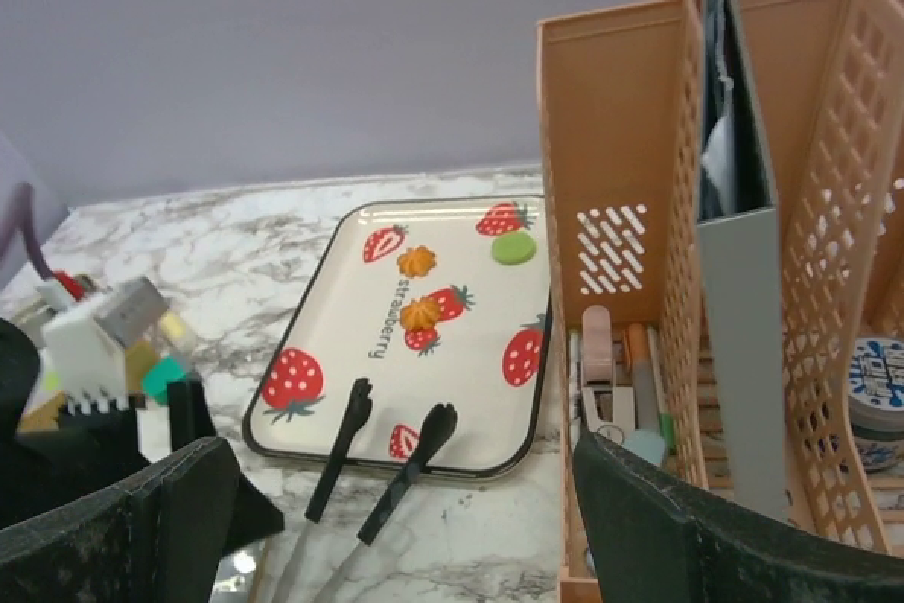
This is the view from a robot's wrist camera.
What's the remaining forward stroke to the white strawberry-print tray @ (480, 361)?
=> About 10.9 in, forward only.
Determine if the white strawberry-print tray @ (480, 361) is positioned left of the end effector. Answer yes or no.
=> No
